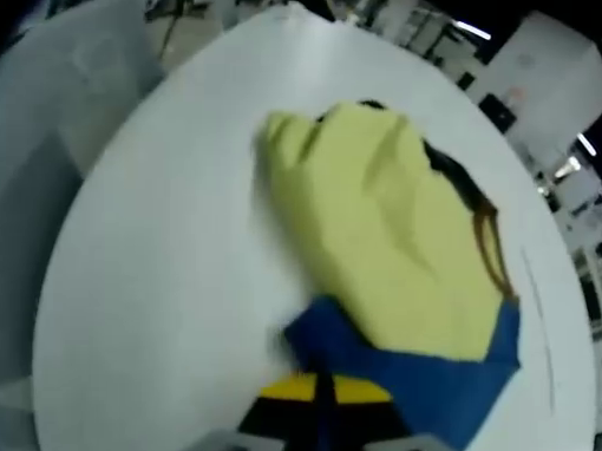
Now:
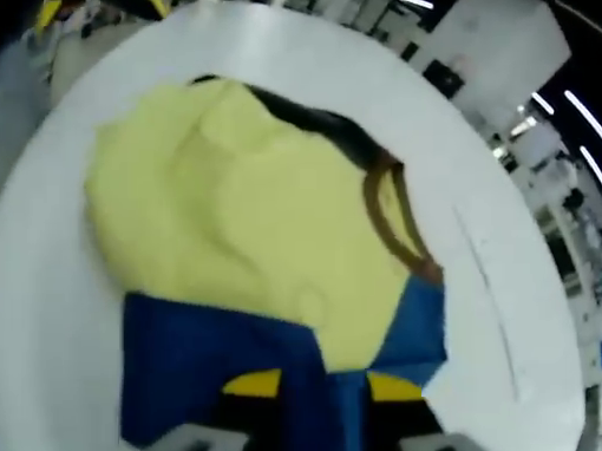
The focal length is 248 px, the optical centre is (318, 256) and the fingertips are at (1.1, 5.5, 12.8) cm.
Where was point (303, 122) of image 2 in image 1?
[433, 160]
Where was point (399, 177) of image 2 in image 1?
[494, 221]
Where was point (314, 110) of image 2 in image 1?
[437, 150]
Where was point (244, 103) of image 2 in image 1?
[413, 136]
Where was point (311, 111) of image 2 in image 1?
[435, 151]
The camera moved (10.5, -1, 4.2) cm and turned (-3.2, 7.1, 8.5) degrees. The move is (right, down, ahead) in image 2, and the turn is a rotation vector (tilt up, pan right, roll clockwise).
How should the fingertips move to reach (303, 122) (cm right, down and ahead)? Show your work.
Same point in image 1: (433, 160)
Lens distortion: too large to triangulate
Estimated depth ≈ 24.2 cm
Right of the camera ≈ -1.6 cm
Down from the camera ≈ -14.7 cm
Offset = (right, down, depth) - fingertips = (-1.6, -14.7, 24.2) - (1.1, 5.5, 12.8) = (-2.7, -20.2, 11.4) cm
Between the fingers? no
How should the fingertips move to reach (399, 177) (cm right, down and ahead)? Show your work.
Same point in image 1: (494, 221)
Lens distortion: too large to triangulate
Estimated depth ≈ 26.2 cm
Right of the camera ≈ 9.2 cm
Down from the camera ≈ -9.0 cm
Offset = (right, down, depth) - fingertips = (9.2, -9.0, 26.2) - (1.1, 5.5, 12.8) = (8.1, -14.5, 13.4) cm
Between the fingers? no
